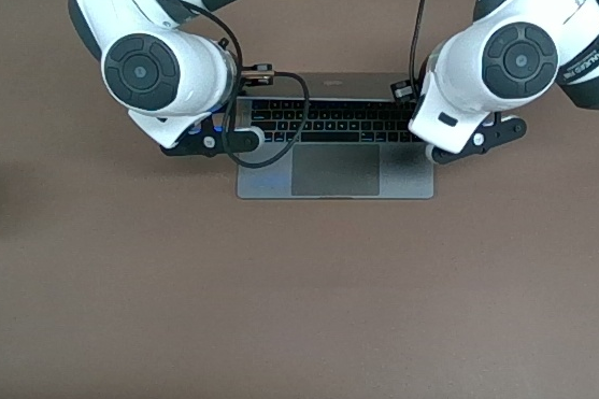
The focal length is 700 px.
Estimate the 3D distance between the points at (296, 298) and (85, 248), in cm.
33.0
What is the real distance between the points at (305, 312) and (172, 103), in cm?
48.5
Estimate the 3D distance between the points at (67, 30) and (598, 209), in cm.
92.1
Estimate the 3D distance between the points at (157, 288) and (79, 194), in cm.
20.2
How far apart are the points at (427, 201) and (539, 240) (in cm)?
18.0
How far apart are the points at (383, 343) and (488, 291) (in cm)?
17.5
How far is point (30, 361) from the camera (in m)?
1.010
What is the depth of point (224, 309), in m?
1.036
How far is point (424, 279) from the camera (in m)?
1.051
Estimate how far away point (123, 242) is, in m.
1.068
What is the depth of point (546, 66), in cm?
62.0
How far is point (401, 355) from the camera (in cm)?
101.6
